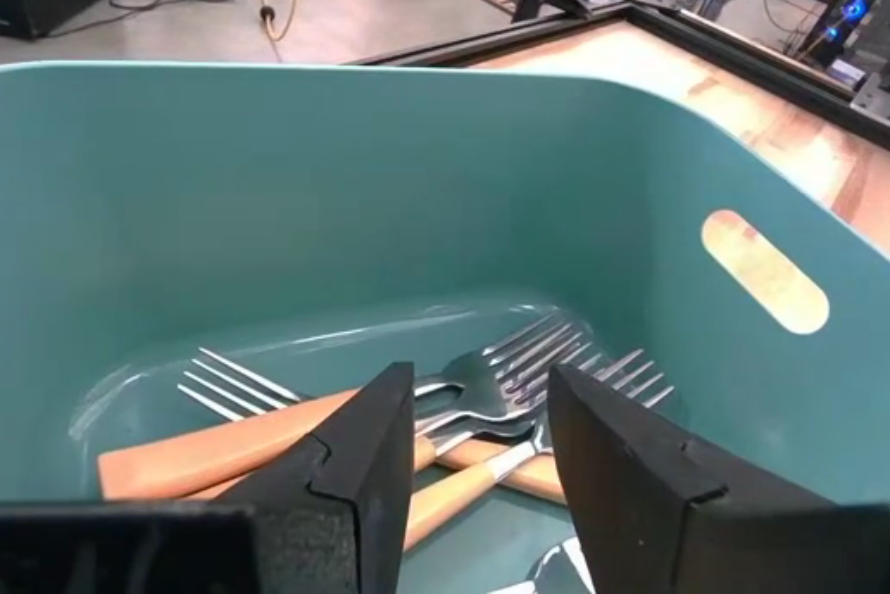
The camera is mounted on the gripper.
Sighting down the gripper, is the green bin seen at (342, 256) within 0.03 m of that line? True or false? false
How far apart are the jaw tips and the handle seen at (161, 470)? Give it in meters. 0.142 m
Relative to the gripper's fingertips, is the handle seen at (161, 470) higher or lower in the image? lower
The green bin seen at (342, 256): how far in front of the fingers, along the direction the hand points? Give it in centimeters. 16.3 cm
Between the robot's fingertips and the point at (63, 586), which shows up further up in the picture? the robot's fingertips
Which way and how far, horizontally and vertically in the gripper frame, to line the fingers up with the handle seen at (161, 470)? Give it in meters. left by 0.105 m / down by 0.071 m
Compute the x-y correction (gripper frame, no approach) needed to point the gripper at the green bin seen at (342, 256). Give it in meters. left by 0.054 m / down by 0.023 m
